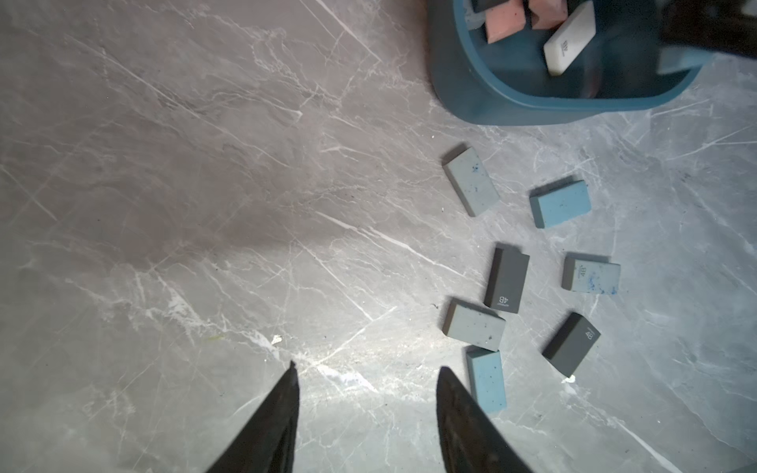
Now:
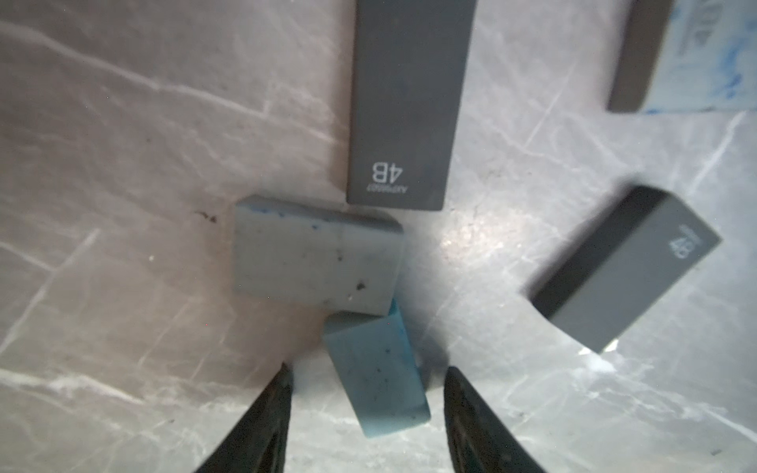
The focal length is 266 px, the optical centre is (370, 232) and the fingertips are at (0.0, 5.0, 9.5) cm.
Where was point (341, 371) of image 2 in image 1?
[476, 376]
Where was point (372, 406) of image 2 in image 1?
[485, 395]
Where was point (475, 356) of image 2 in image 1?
[521, 379]
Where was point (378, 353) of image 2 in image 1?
[491, 368]
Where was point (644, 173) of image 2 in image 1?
[574, 308]
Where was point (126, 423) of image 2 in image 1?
[364, 404]
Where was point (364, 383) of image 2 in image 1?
[484, 382]
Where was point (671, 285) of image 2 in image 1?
[588, 350]
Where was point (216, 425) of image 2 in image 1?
[405, 410]
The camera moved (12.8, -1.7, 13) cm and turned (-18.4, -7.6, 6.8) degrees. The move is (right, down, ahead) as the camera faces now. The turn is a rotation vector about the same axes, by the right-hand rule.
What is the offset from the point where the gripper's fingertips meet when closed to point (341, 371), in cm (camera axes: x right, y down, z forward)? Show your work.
In image 1: (476, 376)
Lens distortion: small
Without the rotation = (476, 376) rotated by (18.4, 7.6, -6.8) degrees = (517, 270)
Parallax in x = 517 − 341 = 176 px
Pixels from centre = 517 − 370 = 147 px
Depth = (focal length × move right − pixels from centre × move ahead) / parallax = (266 × 12.8 − 147 × 13) / 176 = (3404.8 − 1911) / 176 = 1493.8 / 176 = 8.5 cm
Right of the camera ≈ -0.9 cm
Down from the camera ≈ 4.2 cm
From the fingertips = (right, down, depth) − fingertips = (-0.9, 4.2, 8.5) − (0.0, 5.0, 9.5) = (-0.9, -0.8, -1.0) cm
Is that point where the fingertips would close? maybe
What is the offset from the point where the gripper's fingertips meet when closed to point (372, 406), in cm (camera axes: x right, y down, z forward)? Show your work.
In image 1: (485, 395)
Lens distortion: small
Without the rotation = (485, 395) rotated by (18.4, 7.6, -6.8) degrees = (525, 286)
Parallax in x = 525 − 372 = 153 px
Pixels from centre = 525 − 370 = 155 px
Depth = (focal length × move right − pixels from centre × move ahead) / parallax = (266 × 12.8 − 155 × 13) / 153 = (3404.8 − 2015) / 153 = 1389.8 / 153 = 9.1 cm
Right of the camera ≈ 0.1 cm
Down from the camera ≈ 5.5 cm
From the fingertips = (right, down, depth) − fingertips = (0.1, 5.5, 9.1) − (0.0, 5.0, 9.5) = (0.1, 0.5, -0.4) cm
Is that point where the fingertips would close? yes
